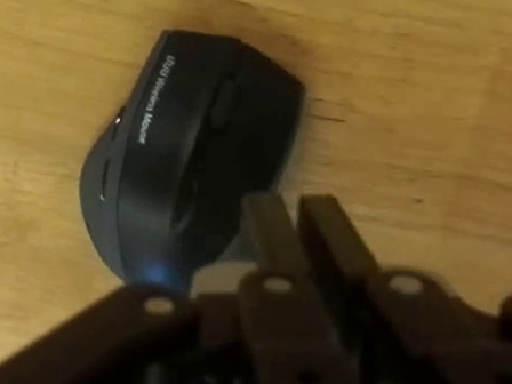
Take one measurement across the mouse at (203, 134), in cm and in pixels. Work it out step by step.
Actual size ≈ 9.1 cm
Opposite edges: (117, 275), (256, 50)
Size in the image = √((256 − 117)² + (275 − 50)²) = 264 px
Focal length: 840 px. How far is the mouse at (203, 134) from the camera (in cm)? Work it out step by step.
Distance = focal length × actual size ÷ size in the image = 840 × 9.1 ÷ 264 = 29.0 cm
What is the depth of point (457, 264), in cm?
31.3
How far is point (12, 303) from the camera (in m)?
0.335
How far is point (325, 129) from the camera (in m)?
0.297
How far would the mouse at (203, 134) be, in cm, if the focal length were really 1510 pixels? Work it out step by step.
Distance = focal length × actual size ÷ size in the image = 1510 × 9.1 ÷ 264 = 52.0 cm
